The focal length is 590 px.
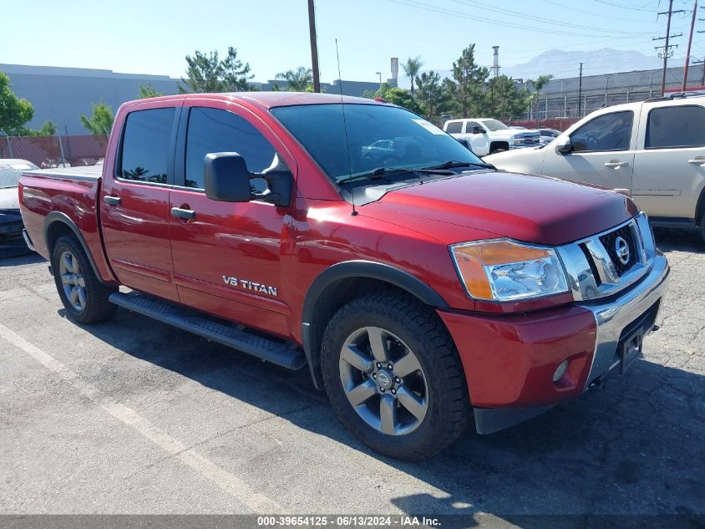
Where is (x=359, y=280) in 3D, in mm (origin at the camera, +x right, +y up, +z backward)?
(38, -84, -3092)

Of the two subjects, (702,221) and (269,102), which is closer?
(269,102)

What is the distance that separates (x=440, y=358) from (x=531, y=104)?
187ft

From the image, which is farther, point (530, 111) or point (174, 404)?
point (530, 111)

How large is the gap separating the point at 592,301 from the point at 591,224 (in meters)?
0.41

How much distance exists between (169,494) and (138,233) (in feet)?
6.95

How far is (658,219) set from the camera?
729 centimetres

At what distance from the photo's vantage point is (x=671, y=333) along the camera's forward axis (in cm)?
456

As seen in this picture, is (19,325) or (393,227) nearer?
(393,227)

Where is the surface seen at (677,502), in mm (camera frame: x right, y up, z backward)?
(1450, -1063, -2612)

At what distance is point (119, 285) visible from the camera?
500 cm

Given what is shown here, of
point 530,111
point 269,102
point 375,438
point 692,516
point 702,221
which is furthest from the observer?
point 530,111

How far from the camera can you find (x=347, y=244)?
2941 mm

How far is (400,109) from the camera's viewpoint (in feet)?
14.6

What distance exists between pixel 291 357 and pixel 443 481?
110 cm

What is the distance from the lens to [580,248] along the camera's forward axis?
8.95ft

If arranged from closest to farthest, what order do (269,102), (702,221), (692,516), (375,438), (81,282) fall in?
(692,516), (375,438), (269,102), (81,282), (702,221)

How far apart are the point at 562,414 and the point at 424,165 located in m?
1.72

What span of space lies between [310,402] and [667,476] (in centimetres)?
203

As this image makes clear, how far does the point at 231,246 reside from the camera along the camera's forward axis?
11.7 feet

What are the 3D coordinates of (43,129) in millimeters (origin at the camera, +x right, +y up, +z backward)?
(-22554, 9828, -42766)

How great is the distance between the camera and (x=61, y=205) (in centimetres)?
515

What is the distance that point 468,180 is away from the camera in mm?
3363
